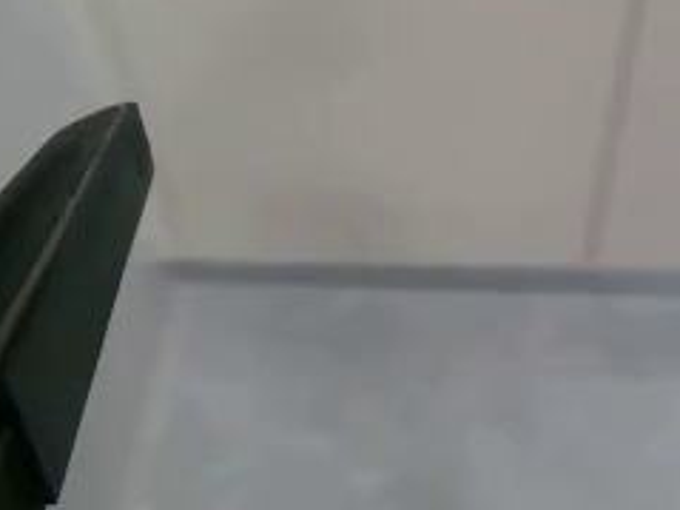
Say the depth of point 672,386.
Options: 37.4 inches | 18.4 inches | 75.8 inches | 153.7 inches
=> 37.4 inches
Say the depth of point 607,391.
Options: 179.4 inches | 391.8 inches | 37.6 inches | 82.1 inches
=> 37.6 inches
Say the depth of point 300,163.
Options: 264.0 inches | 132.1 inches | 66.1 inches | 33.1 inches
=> 33.1 inches
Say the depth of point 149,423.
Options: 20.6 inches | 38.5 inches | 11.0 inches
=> 38.5 inches
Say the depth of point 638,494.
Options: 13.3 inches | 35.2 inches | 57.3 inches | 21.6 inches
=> 35.2 inches
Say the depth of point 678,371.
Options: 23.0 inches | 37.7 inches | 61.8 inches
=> 37.7 inches
